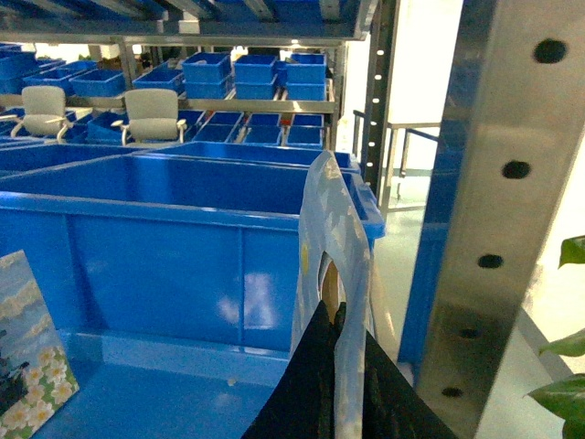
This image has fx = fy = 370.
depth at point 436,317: 21cm
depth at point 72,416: 35cm
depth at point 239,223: 37cm
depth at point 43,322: 34cm
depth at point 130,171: 71cm
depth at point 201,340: 42cm
